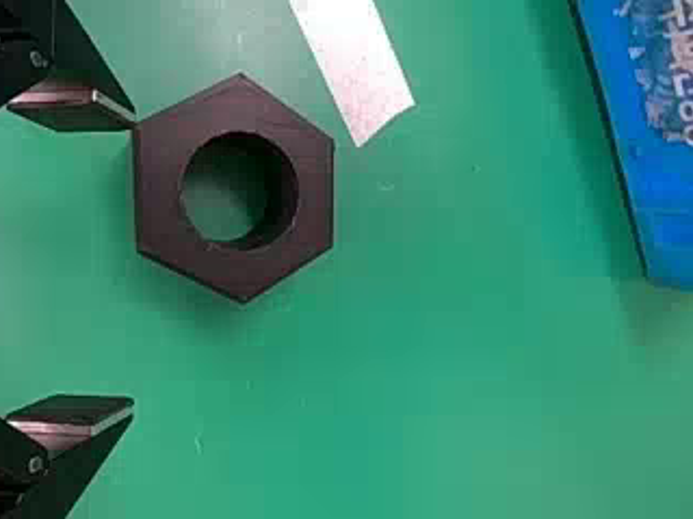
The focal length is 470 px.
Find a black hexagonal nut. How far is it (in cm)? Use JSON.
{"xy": [234, 113], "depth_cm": 19.4}
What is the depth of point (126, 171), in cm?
22.7
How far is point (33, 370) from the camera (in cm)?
22.0
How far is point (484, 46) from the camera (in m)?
0.30
